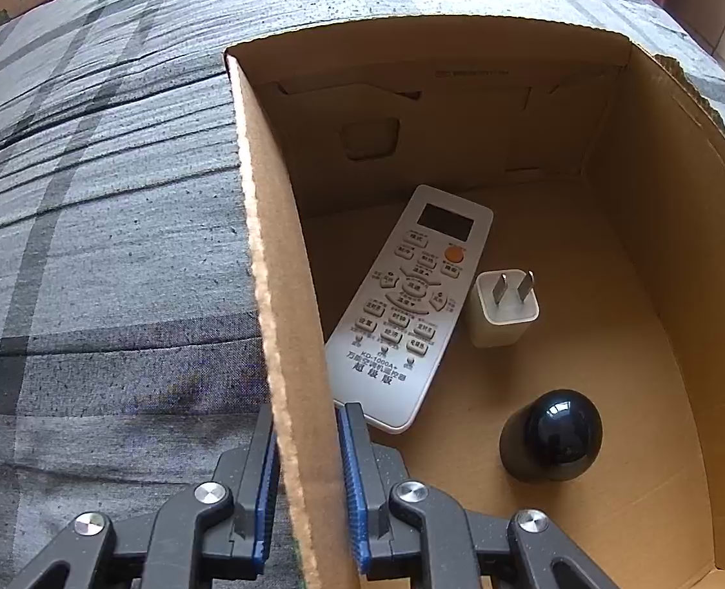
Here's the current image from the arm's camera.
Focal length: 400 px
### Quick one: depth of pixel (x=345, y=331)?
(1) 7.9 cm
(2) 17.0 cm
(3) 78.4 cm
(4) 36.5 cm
2

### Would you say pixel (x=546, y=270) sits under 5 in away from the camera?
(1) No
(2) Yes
1

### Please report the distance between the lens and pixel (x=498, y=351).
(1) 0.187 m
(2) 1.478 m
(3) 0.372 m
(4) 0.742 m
1

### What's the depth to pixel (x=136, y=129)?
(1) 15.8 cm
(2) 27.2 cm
2

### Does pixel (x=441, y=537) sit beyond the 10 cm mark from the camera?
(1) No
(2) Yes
1

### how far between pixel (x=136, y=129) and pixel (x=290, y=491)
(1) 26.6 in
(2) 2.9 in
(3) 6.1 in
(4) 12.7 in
4

